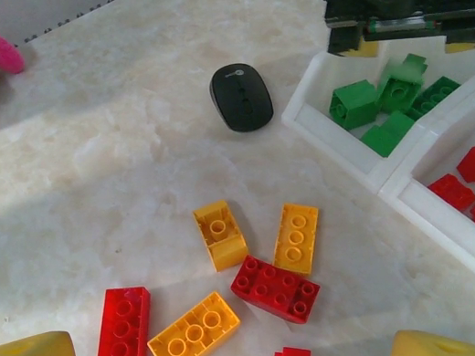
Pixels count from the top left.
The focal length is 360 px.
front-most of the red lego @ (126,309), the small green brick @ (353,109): red lego
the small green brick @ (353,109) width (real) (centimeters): 4.9
